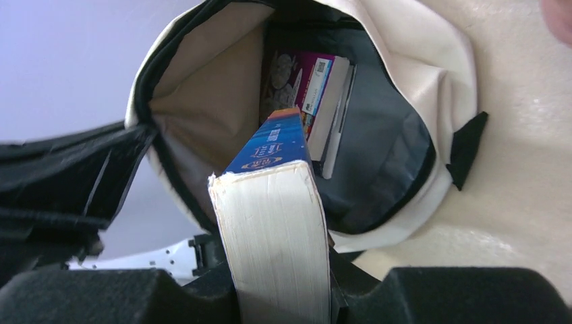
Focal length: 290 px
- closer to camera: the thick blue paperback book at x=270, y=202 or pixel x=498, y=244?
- The thick blue paperback book at x=270, y=202.
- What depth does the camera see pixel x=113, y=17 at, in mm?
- About 547 mm.
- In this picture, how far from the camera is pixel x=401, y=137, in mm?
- About 302 mm.
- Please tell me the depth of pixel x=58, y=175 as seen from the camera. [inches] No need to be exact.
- About 7 in.
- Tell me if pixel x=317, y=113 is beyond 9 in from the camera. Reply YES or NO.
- YES.
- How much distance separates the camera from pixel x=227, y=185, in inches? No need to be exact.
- About 3 in.
